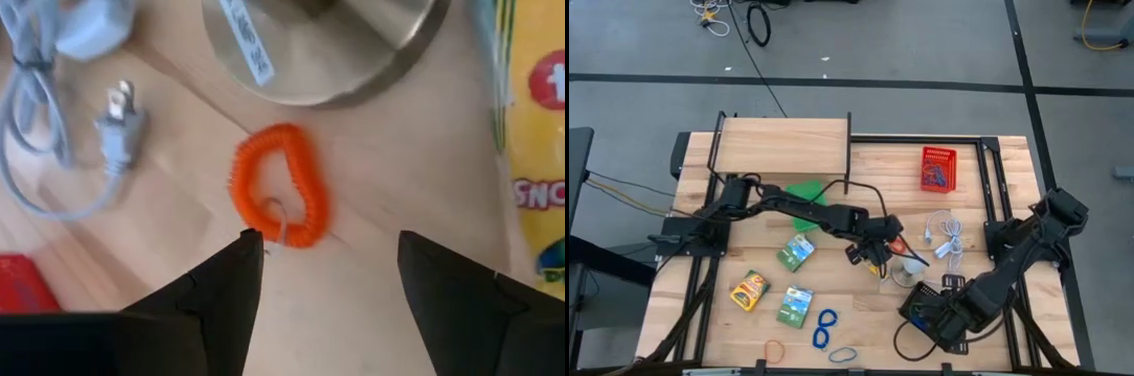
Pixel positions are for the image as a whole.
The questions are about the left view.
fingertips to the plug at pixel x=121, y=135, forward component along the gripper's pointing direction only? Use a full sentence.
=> Depth-wise, along the approach, the plug at pixel x=121, y=135 lies in front of the fingers by 7.9 cm.
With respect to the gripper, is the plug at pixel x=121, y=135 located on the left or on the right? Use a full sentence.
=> With respect to the fingers, the plug at pixel x=121, y=135 is located on the left.
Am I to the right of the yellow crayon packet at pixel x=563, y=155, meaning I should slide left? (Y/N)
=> N
